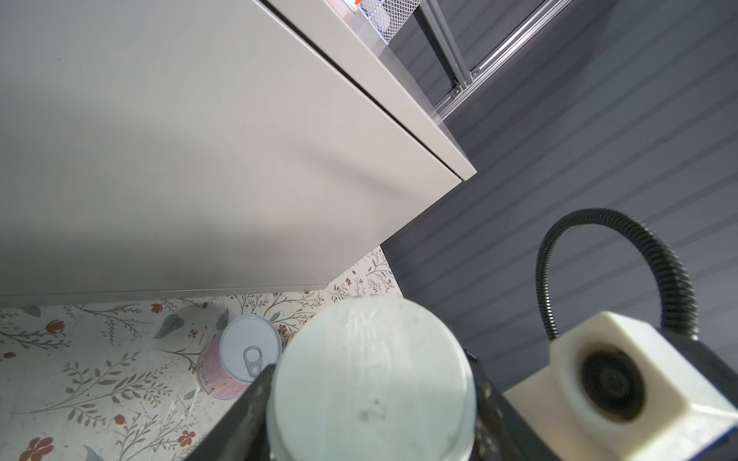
Operator: Compute the depth of point (123, 79) in camera coordinates. Report lengths in inches.
Robot: 5.2
Operator: For this image, determine the depth of the pink-labelled round can at (235, 367). Report lengths in inches.
Robot: 11.0
Operator: Compute the norm of the vector from the floral mat at (100, 379) to the pink-labelled round can at (235, 367). Report lengths in inches.
Robot: 4.6
Operator: What's the distance from my viewpoint to the floral mat at (100, 379) in inches?
Robot: 9.7
